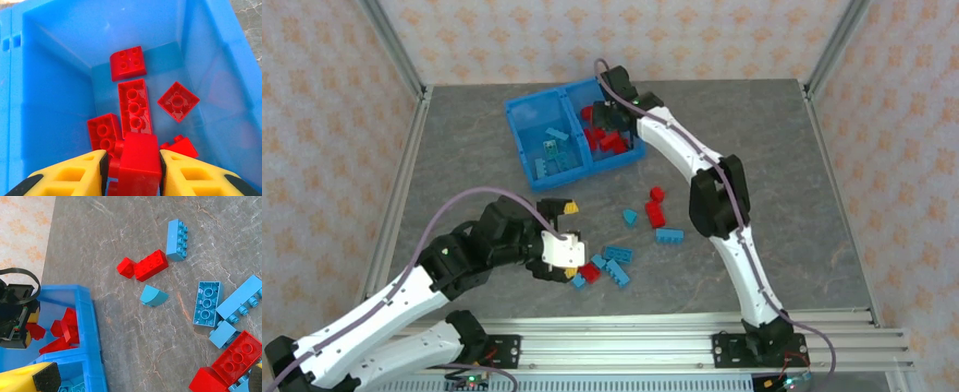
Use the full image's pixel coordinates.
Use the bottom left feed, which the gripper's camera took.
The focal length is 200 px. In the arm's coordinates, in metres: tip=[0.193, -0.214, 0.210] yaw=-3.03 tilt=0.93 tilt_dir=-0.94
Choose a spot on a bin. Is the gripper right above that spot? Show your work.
Bin: pixel (94, 328)
Where the gripper would land: (240, 365)
Error right in the picture ~ -0.268 m
Error up in the picture ~ 0.072 m
Picture right, in the arm's axes = (cos(yaw), sin(yaw)) = (cos(-3.03), sin(-3.03)) = (-0.994, -0.111)
Picture up, in the arm's axes = (-sin(yaw), cos(yaw)) = (0.111, -0.994)
Move = error right * picture right + error up * picture up = -0.268 * (-0.994, -0.111) + 0.072 * (0.111, -0.994) = (0.274, -0.042) m
Target = tip + move = (0.193, -0.214) + (0.274, -0.042) = (0.467, -0.256) m
Distance to move = sqrt(0.274**2 + (-0.042)**2) = 0.277 m
Lined up (within 0.02 m)? 0.277 >= 0.02, so no
